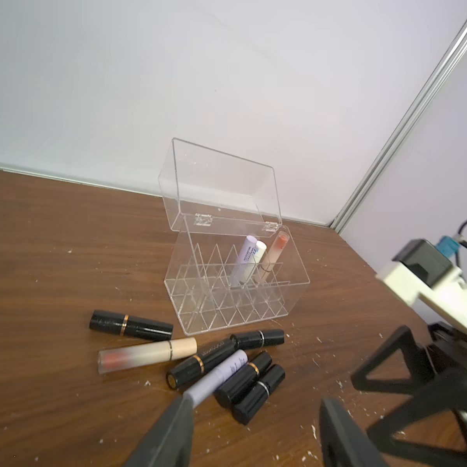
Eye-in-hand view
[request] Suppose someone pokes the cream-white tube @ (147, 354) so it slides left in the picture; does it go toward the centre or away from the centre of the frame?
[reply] away from the centre
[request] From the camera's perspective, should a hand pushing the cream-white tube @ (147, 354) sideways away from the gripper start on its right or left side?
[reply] right
